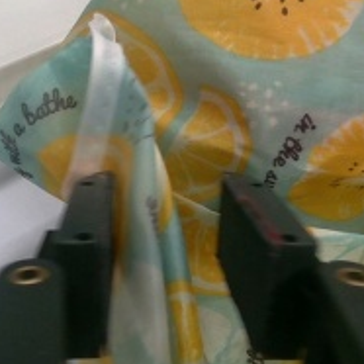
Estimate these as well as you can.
Checking the spot at x=308, y=32 against the white hem @ x=98, y=98, the one with less depth is the white hem @ x=98, y=98.
Ranking the spot at x=216, y=104 and the spot at x=329, y=361 by depth, the farther comes out as the spot at x=216, y=104.
In this photo, of the spot at x=290, y=49 and the spot at x=269, y=271, the more distant one is the spot at x=290, y=49.
As for the spot at x=290, y=114 and the spot at x=87, y=104, the farther away is the spot at x=290, y=114.
